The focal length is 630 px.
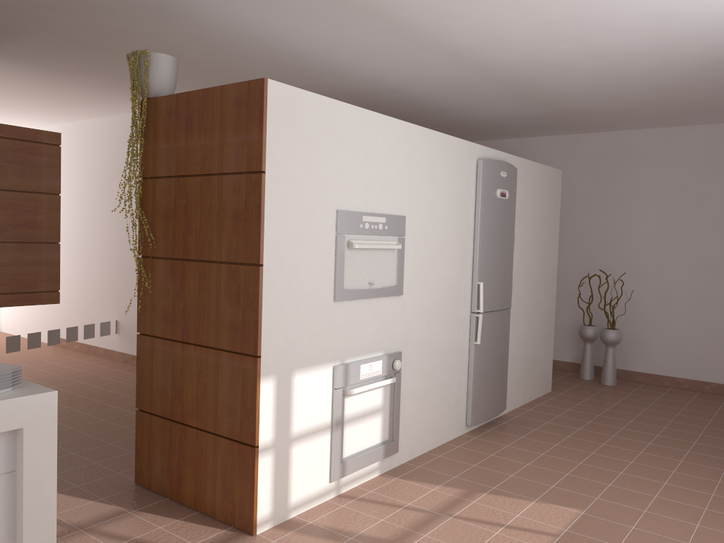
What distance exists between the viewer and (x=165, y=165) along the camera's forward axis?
3091 millimetres

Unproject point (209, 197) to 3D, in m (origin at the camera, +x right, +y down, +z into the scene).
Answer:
(-0.70, -0.34, 2.89)

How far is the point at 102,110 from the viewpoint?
6.13 m

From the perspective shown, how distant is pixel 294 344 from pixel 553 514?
5.05 ft

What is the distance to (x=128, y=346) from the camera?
6.30 meters

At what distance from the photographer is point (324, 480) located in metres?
3.15

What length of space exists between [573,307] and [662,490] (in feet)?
10.9

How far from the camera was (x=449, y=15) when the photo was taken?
3252mm

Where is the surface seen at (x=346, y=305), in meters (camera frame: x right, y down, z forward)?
(-0.08, 0.18, 3.21)

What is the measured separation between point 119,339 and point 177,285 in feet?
12.3

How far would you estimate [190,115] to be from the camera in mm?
2964

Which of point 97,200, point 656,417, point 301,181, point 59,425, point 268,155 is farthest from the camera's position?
point 97,200

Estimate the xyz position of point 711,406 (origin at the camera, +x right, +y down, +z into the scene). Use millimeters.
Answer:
(2986, 1150, 5355)

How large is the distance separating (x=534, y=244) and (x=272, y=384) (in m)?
3.08

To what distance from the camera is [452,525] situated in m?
2.94

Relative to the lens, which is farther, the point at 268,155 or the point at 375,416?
the point at 375,416

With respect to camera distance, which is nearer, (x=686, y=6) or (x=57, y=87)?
(x=686, y=6)

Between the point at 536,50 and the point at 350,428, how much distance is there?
2.48 metres

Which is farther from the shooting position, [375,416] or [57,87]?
[57,87]

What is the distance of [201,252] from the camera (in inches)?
116

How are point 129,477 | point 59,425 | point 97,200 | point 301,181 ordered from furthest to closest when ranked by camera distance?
point 97,200, point 59,425, point 129,477, point 301,181

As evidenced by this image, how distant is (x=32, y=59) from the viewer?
14.3 ft

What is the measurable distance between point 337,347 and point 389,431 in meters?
0.73
